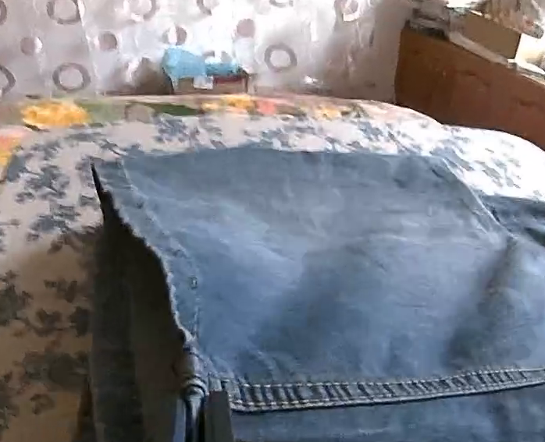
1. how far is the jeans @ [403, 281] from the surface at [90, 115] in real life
They're about 114.1 cm apart.
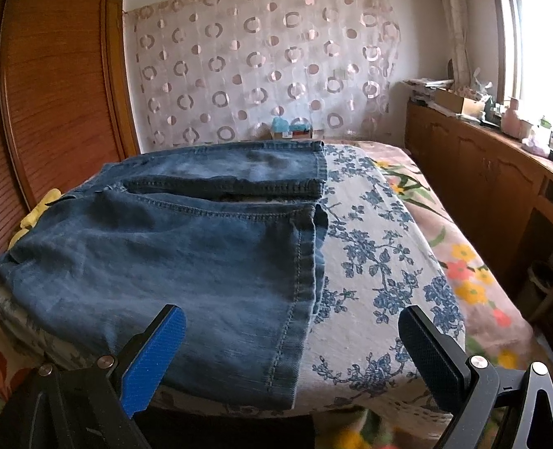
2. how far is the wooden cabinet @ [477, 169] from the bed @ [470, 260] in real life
They're about 93.7 cm apart.
